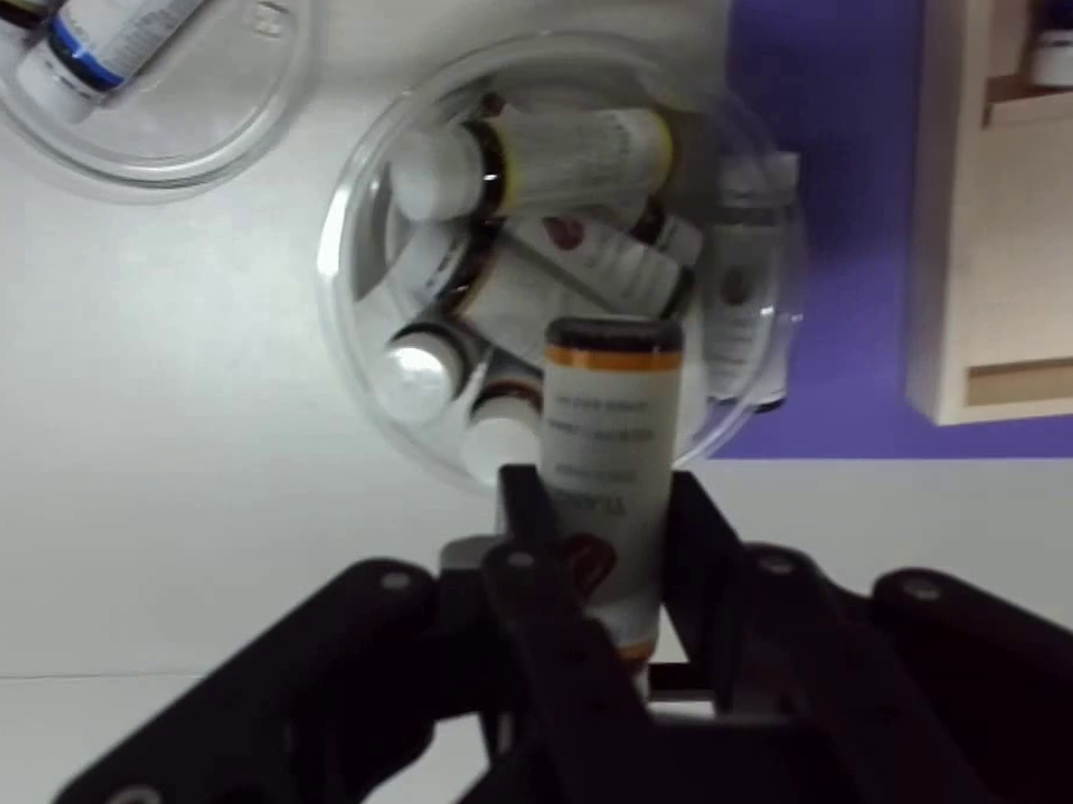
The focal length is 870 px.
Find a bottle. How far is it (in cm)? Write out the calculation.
Location: (521, 161)
Endpoints: (526, 113), (536, 210)
Span in pixels = sqrt((536 - 526)^2 + (210 - 113)^2) = 98 px
Actual span ≈ 2.4 cm
Depth = focal length * actual span / span in pixels = 870 * 2.4 / 98 = 21.3 cm
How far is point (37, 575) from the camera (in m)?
0.340
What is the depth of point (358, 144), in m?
0.271
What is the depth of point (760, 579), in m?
0.125
